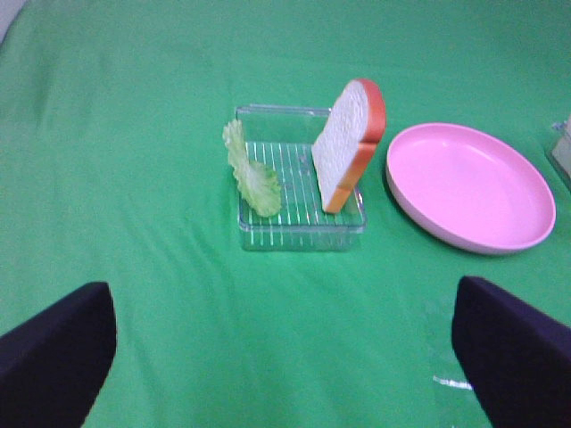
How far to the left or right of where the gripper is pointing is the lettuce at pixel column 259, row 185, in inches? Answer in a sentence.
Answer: The side-to-side move that centers the gripper on the lettuce at pixel column 259, row 185 is 0.9 inches to the left.
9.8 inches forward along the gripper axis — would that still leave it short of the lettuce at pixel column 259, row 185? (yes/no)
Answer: yes
